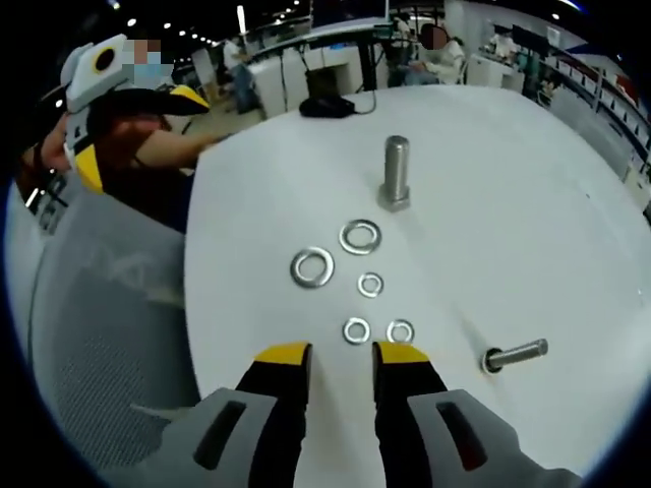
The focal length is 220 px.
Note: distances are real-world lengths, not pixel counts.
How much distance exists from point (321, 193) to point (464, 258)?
0.152 metres

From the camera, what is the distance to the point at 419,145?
0.251 metres

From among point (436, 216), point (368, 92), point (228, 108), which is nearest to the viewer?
point (436, 216)

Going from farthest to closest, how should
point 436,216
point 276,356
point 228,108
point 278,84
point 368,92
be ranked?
1. point 228,108
2. point 278,84
3. point 368,92
4. point 436,216
5. point 276,356

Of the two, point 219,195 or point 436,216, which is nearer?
point 436,216

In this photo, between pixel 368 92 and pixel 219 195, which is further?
pixel 368 92

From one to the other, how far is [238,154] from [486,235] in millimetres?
370

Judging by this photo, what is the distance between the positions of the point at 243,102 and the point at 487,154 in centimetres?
365.9

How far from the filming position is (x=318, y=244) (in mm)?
186

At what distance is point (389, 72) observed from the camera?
61.13 inches

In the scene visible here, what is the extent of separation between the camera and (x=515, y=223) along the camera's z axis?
0.538 ft

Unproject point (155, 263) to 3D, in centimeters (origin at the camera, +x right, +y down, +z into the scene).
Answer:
(-21.0, 1.9, 19.0)

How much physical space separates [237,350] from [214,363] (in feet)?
0.088

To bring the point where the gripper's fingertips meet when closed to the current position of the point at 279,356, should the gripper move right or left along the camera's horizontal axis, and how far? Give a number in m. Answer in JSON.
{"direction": "left", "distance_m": 0.028}

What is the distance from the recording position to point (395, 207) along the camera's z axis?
190mm

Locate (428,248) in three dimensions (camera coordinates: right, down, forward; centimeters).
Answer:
(7.9, 0.1, 16.7)

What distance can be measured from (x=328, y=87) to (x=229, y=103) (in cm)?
270.5

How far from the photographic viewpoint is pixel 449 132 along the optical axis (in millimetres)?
268

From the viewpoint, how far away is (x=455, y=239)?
0.167 meters

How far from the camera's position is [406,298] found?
148 mm

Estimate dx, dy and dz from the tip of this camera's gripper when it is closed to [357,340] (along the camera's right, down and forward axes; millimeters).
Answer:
(12, 1, 12)

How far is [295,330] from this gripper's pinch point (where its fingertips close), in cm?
3.8

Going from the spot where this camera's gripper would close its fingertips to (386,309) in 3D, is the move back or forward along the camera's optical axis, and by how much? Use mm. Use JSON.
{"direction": "forward", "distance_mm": 20}

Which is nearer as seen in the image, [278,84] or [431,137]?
[431,137]

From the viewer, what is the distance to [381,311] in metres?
0.145

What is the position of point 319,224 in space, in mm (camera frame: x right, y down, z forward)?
(-13, -22, 199)

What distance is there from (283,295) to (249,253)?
5.8 centimetres
